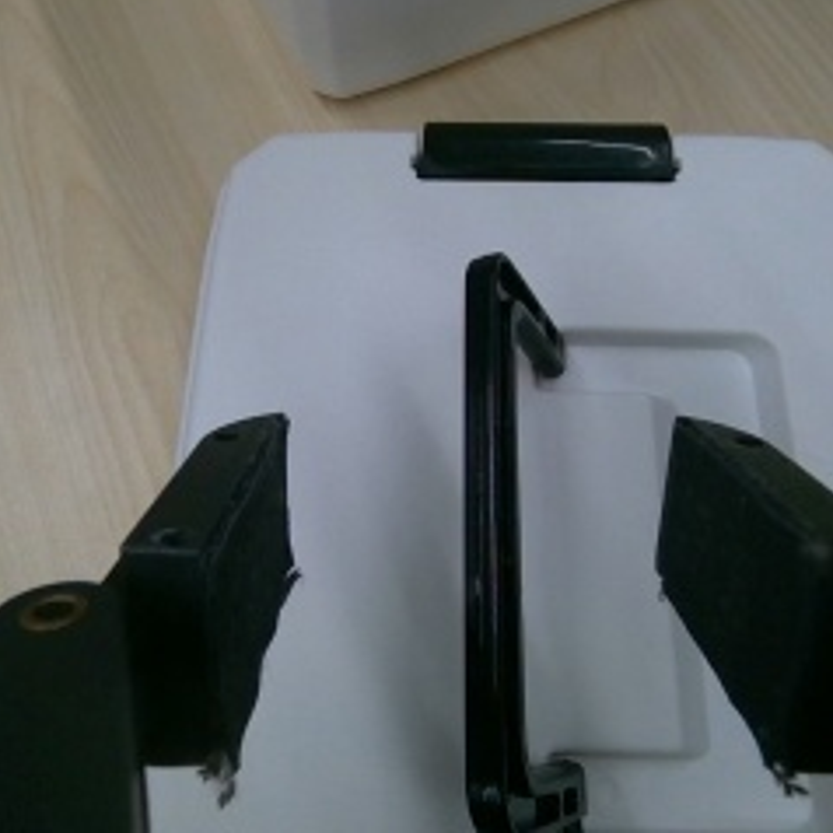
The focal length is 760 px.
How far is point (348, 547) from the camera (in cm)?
18.1
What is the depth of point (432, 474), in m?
0.186
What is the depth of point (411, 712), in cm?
16.9
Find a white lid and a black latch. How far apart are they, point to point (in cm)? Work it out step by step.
White lid: at (362, 257), depth ≈ 20.7 cm
Black latch: at (544, 152), depth ≈ 21.4 cm
Offset in the image plane ≈ 6.0 cm
Depth offset = 21.4 - 20.7 = 0.7 cm
Straight-line distance = √(offset in the image plane² + depth offset²) = √(6.0² + 0.7²) = 6.0 cm
